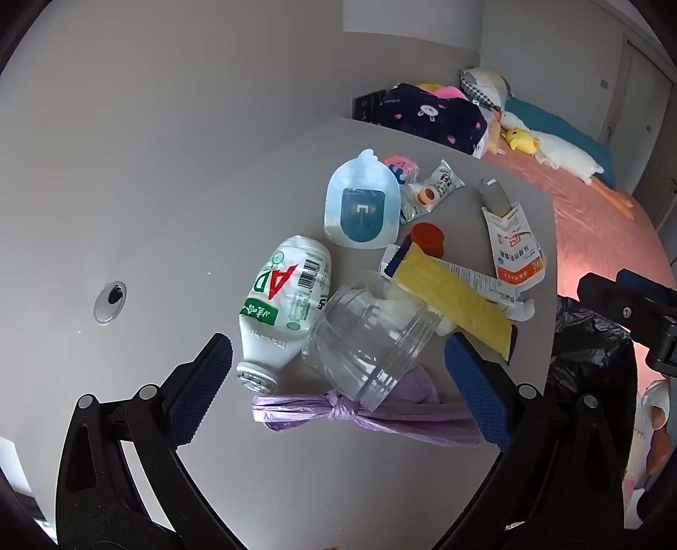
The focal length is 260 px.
distance from camera to the spot at [262, 319] (centimetres)	19.9
distance from the spot at [262, 319] to the spot at [363, 51] (centimetres)	62.4
the spot at [455, 78] depth (centimetres)	119.7
distance from camera to the spot at [414, 435] (centimetres)	15.0
range to the spot at [310, 89] (centimetres)	41.0
far object the spot at [363, 51] vs the spot at [534, 169]	spot at [534, 169]
true distance the spot at [456, 67] to the spot at [414, 435] (centimetres)	181.7
the spot at [456, 67] distance from lens (centimetres)	112.6
